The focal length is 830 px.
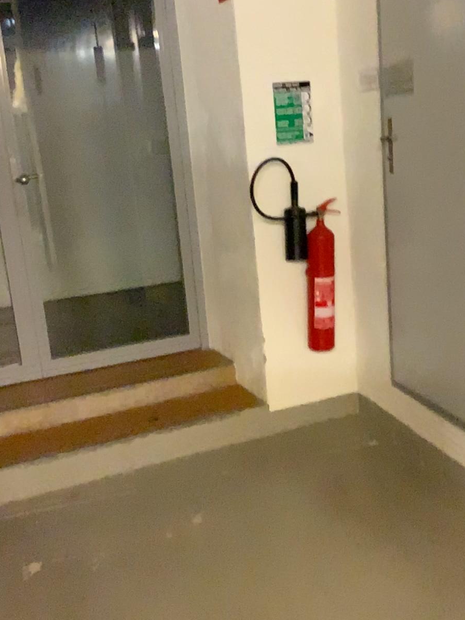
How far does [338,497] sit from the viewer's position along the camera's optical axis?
11.4 ft

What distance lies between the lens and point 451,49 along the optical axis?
9.67 ft

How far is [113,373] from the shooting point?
451 centimetres

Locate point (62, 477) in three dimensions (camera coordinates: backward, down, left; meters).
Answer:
(-3.73, 0.75, 0.75)

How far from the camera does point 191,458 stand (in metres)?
3.99

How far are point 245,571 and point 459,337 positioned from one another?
1.19 m

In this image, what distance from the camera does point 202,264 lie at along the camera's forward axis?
456cm

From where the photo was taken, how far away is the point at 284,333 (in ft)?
13.5

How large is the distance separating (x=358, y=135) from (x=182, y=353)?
5.26ft

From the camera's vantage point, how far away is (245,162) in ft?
12.8

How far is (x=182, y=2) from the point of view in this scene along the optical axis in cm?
434

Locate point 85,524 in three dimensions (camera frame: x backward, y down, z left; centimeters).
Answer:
(-344, 88, 60)

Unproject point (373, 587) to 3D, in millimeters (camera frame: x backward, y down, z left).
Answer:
(-2787, 940, -479)

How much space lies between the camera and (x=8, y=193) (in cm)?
424

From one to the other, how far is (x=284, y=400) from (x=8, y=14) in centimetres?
232
